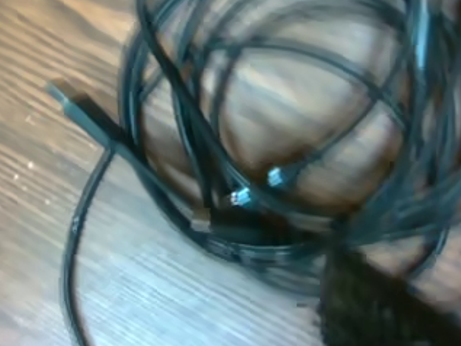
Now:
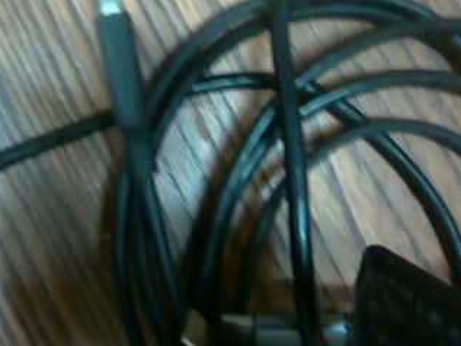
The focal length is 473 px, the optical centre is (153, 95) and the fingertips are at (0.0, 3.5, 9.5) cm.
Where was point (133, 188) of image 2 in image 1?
[135, 168]
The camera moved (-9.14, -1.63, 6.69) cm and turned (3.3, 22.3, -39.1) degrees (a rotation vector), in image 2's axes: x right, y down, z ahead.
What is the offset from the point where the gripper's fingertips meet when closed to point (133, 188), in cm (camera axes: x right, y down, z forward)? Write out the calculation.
In image 1: (135, 168)
Lens distortion: small
Without the rotation = (135, 168) rotated by (-3.3, -22.3, 39.1) degrees = (-108, 107)
Shift in x = -108 − 133 = -241 px
Pixels from centre = -108 − 153 = -261 px
Depth = (focal length × move right − pixels from centre × move ahead) ÷ shift = (473 × (-9.14) − (-261) × 6.69) ÷ (-241) = (-4323.22 − (-1746.09)) ÷ (-241) = -2577.13 ÷ (-241) = 10.7 cm
Right of the camera = (x − centre x) × depth ÷ focal length = (133 − 153) × 10.7 ÷ 473 = -0.5 cm
Down from the camera = (y − centre y) × depth ÷ focal length = (188 − 95) × 10.7 ÷ 473 = 2.1 cm
Offset = (right, down, depth) − fingertips = (-0.5, 2.1, 10.7) − (0.0, 3.5, 9.5) = (-0.5, -1.4, 1.2) cm
Is that point where the fingertips would close? no
